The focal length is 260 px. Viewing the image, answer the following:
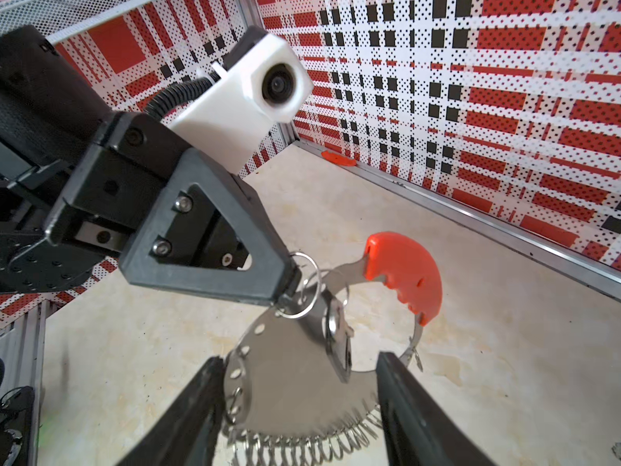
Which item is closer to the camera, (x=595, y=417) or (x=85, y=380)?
(x=595, y=417)

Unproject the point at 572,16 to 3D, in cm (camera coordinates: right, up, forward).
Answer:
(25.9, 20.1, 26.6)

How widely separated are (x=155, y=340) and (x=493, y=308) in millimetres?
529

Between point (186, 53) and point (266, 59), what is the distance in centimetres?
57.6

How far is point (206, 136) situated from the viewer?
14.9cm

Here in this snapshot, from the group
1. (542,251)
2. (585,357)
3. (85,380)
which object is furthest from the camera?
(85,380)

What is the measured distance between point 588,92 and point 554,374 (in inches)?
11.43

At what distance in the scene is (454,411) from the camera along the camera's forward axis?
0.300 meters

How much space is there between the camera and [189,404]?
0.241ft

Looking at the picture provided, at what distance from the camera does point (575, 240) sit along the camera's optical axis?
397 millimetres

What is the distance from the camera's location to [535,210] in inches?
16.62

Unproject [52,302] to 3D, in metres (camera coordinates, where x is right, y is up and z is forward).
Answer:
(-0.612, -0.154, 0.595)

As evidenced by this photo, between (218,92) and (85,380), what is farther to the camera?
(85,380)

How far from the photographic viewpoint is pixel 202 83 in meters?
0.159

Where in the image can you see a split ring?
(307, 268)

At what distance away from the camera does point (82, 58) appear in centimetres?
46.0

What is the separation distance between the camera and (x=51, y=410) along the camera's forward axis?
41.4 cm

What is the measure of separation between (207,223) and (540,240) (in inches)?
19.34
